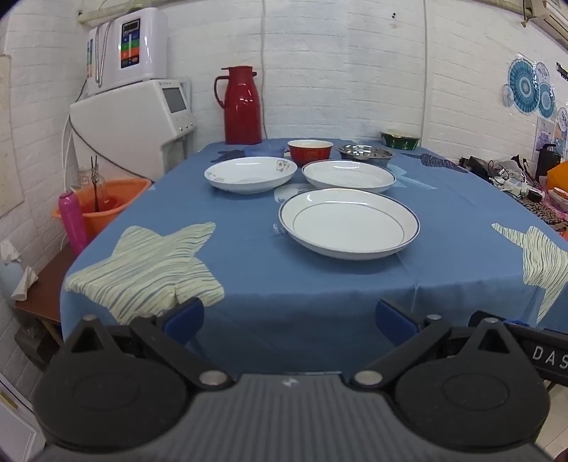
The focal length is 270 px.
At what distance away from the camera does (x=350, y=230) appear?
339 millimetres

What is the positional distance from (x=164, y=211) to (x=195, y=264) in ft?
0.59

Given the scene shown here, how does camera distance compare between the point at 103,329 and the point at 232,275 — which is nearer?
the point at 103,329

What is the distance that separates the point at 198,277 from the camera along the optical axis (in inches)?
10.21

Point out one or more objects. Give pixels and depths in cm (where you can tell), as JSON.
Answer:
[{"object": "tabletop", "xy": [248, 270], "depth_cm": 27.6}, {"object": "steel bowl", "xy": [366, 154]}]

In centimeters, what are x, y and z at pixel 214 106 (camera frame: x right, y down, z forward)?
(-31.3, -50.8, 92.1)

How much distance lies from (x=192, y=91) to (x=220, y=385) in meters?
1.09

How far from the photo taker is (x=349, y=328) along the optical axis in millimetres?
252

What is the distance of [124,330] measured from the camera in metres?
0.08

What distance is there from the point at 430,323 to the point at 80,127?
3.635 feet

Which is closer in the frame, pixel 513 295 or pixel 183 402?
pixel 183 402

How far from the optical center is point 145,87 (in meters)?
0.65

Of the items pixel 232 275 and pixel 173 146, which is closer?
pixel 232 275

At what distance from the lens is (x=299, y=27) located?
778 millimetres

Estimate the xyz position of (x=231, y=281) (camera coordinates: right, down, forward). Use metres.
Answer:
(-0.063, 0.045, 0.260)

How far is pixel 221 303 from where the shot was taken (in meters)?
0.24

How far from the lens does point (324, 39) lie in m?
0.81

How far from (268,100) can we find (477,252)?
90.1cm
